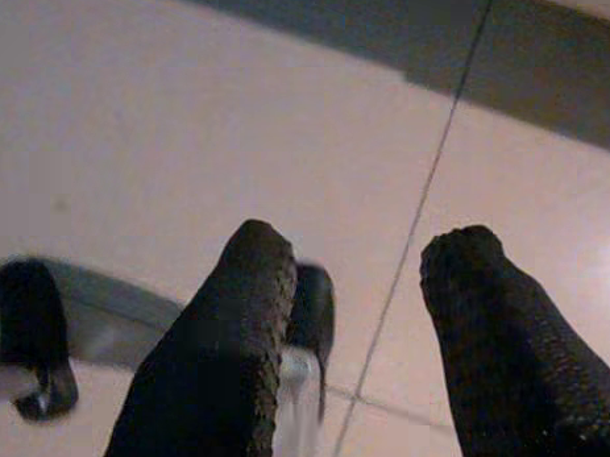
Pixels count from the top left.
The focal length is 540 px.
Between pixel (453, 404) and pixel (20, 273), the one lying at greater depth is pixel (20, 273).
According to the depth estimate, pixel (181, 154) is 62.3 centimetres from the camera.
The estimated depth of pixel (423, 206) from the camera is 60.0 centimetres.
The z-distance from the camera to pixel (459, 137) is 59.2 centimetres.
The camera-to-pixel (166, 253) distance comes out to 63.2 centimetres.
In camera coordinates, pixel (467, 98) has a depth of 59.2 centimetres.
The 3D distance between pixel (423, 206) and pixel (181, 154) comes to 28.6 centimetres.
